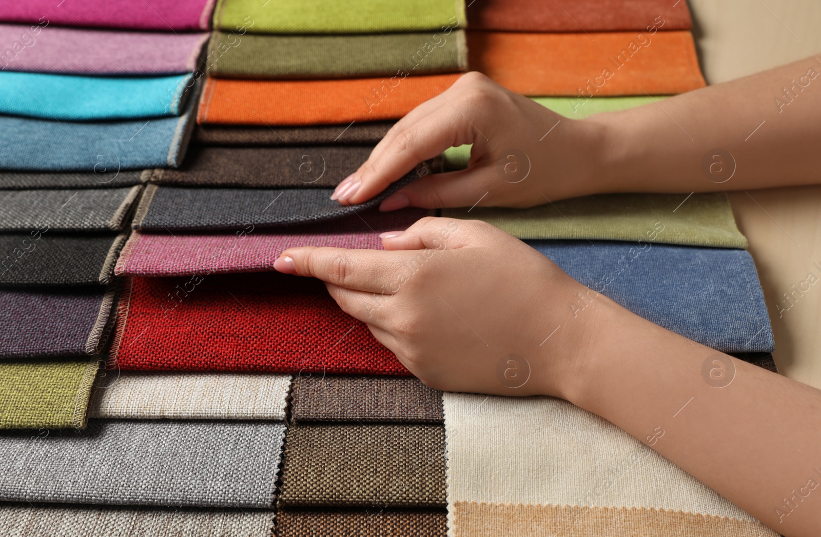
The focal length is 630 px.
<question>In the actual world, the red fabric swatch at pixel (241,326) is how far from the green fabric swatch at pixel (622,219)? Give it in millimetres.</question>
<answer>Approx. 241 mm</answer>
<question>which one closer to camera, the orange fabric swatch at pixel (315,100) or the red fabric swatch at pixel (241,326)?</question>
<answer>The red fabric swatch</answer>
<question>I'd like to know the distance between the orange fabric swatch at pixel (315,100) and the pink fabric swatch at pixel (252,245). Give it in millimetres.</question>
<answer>Approx. 130 mm</answer>
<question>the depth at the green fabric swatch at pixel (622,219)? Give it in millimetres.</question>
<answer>Approx. 399 mm</answer>
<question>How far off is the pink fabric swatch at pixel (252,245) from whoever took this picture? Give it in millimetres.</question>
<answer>Approx. 356 mm</answer>
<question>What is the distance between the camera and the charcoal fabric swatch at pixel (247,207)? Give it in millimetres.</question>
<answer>Approx. 380 mm</answer>
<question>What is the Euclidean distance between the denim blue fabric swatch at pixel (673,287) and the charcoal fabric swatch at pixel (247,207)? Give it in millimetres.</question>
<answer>Approx. 256 mm</answer>
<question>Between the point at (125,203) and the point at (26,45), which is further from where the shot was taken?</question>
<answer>The point at (26,45)</answer>
